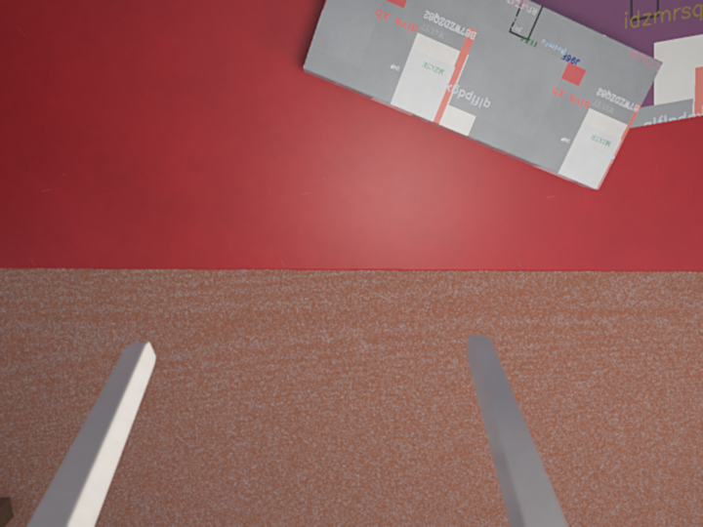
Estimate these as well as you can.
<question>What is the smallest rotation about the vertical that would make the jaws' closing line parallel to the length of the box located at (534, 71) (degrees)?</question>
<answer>22 degrees</answer>
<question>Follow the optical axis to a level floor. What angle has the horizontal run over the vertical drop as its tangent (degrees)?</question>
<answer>16 degrees</answer>
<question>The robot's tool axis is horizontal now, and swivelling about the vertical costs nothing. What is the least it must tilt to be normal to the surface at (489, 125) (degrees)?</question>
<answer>90 degrees</answer>
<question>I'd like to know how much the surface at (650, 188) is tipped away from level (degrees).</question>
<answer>0 degrees</answer>
